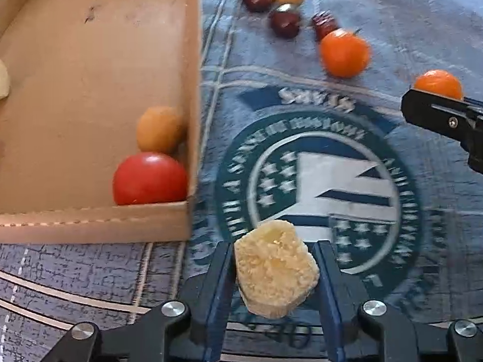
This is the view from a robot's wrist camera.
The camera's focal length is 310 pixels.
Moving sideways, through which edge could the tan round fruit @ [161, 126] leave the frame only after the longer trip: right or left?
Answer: right
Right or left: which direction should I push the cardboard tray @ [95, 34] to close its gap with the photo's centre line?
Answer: right
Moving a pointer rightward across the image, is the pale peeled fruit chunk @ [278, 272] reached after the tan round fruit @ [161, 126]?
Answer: yes
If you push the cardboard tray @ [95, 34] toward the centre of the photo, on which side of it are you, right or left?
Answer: left
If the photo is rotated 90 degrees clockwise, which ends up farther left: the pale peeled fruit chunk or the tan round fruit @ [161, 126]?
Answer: the pale peeled fruit chunk
